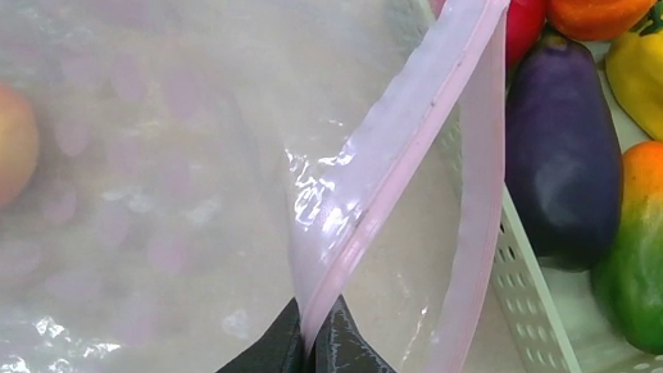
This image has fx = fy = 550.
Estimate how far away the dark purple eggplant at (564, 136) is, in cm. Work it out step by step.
Real span ≈ 13.0 cm
Endpoints: (564, 37), (564, 268)
Span in the image = 268 - 37 = 231 px
Depth = focal length * real span / span in the image = 550 * 13.0 / 231 = 31.0 cm
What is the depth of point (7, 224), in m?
0.32
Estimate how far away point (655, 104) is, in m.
0.34
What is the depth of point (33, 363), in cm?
30.7
